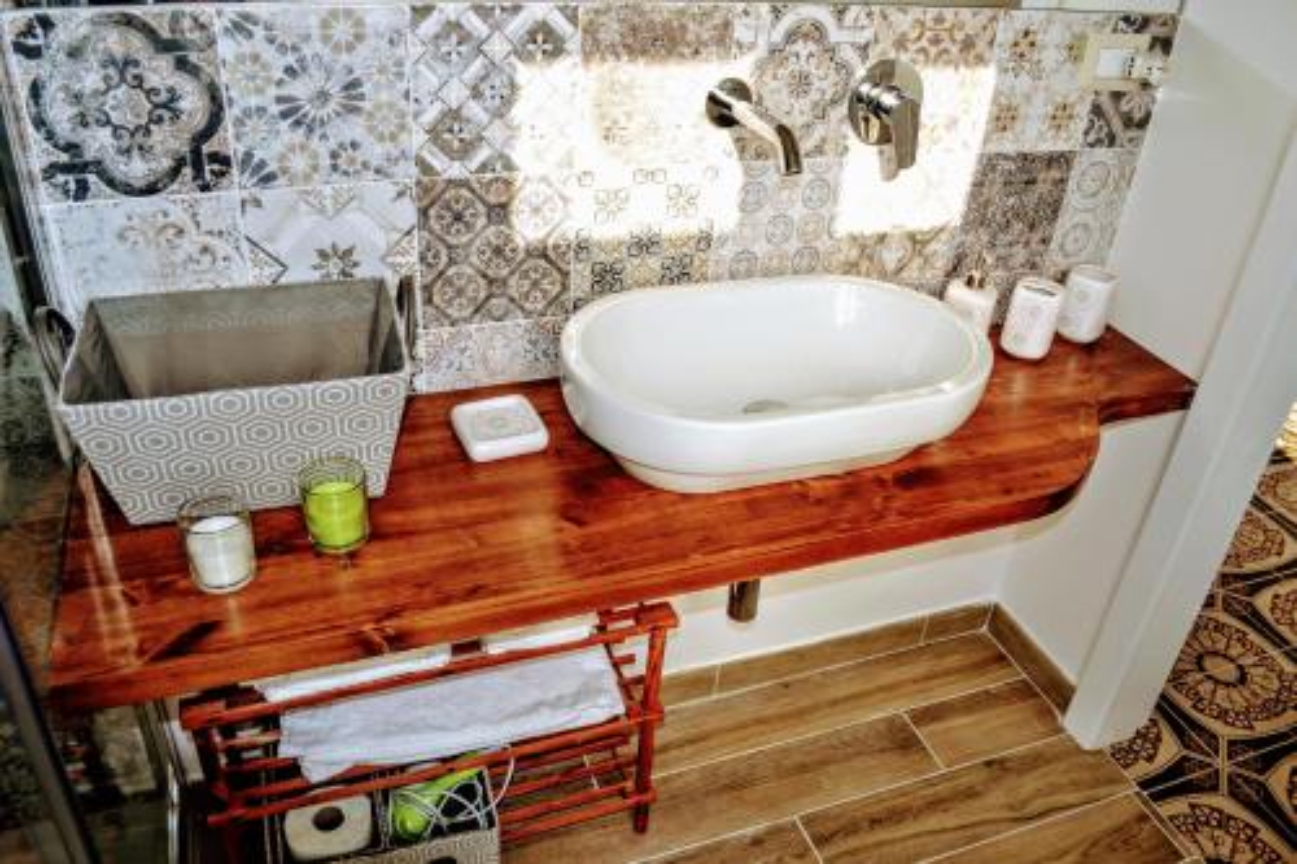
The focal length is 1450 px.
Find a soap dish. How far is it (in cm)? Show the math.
Pixel: (499, 429)
Edge pixels: (452, 424), (548, 434)
Size in pixels = sqrt((548 - 452)**2 + (434 - 424)**2) = 97 px
Physical size ~ 9.8 cm
Depth = focal length * physical size / size in pixels = 1450 * 9.8 / 97 = 146.5 cm
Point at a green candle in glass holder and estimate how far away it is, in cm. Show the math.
Pixel: (335, 504)
Edge pixels: (328, 457), (341, 553)
Size in pixels = sqrt((341 - 328)**2 + (553 - 457)**2) = 97 px
Physical size ~ 8.7 cm
Depth = focal length * physical size / size in pixels = 1450 * 8.7 / 97 = 130.1 cm
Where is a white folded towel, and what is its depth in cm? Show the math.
Pixel: (455, 714)
Edge pixels: (281, 748), (616, 683)
Size in pixels = sqrt((616 - 281)**2 + (748 - 683)**2) = 341 px
Physical size ~ 36.2 cm
Depth = focal length * physical size / size in pixels = 1450 * 36.2 / 341 = 153.9 cm
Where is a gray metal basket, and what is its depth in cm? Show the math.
Pixel: (232, 390)
Edge pixels: (58, 408), (408, 372)
Size in pixels = sqrt((408 - 58)**2 + (408 - 372)**2) = 352 px
Physical size ~ 32.2 cm
Depth = focal length * physical size / size in pixels = 1450 * 32.2 / 352 = 132.6 cm
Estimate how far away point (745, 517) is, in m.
1.386
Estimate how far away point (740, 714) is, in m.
1.991
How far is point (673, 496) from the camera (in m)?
1.412
